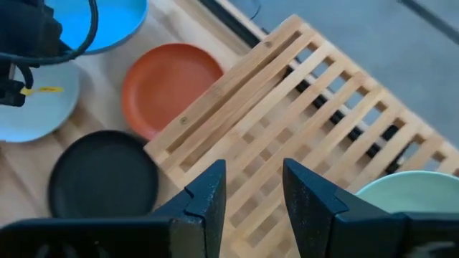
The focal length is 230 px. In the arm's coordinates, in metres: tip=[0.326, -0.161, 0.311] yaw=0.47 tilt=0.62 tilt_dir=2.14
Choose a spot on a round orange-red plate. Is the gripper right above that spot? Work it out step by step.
Round orange-red plate: pixel (176, 71)
Where the gripper would land: (253, 181)
Gap right in the image ≈ -0.148 m
Gap up in the image ≈ 0.219 m
Image right, in the arm's axes = (cos(yaw), sin(yaw)) = (cos(0.47), sin(0.47)) = (0.892, 0.453)
Image up, in the arm's axes = (-sin(yaw), cos(yaw)) = (-0.453, 0.892)
Move = gap right × image right + gap up × image up = -0.148 × (0.892, 0.453) + 0.219 × (-0.453, 0.892) = (-0.231, 0.128) m
New position = tip + move = (0.326, -0.161) + (-0.231, 0.128) = (0.095, -0.033) m
Distance to move = √((-0.231)² + 0.128²) = 0.264 m
Lined up (within 0.02 m)? 0.264 ≥ 0.02, so no
